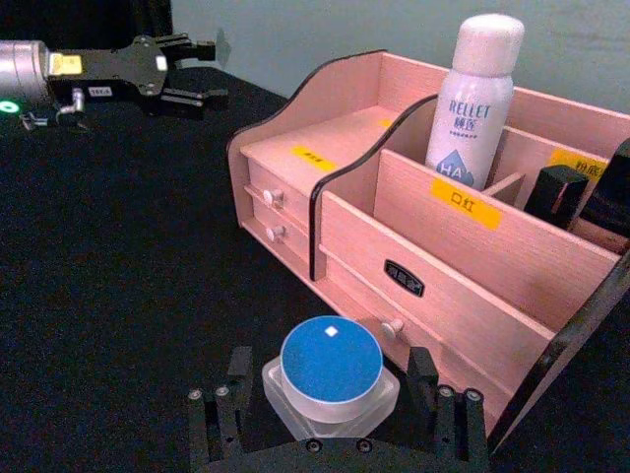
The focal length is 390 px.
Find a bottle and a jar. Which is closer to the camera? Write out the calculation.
Bottle: pixel (477, 103), depth ≈ 22.9 cm
Jar: pixel (330, 374), depth ≈ 19.4 cm
Compare the depths: 19.4 < 22.9
Closer to the camera: jar
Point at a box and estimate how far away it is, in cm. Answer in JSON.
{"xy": [443, 267], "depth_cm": 20.5}
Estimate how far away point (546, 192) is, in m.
0.224
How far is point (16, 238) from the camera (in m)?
0.369
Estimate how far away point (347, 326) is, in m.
0.217
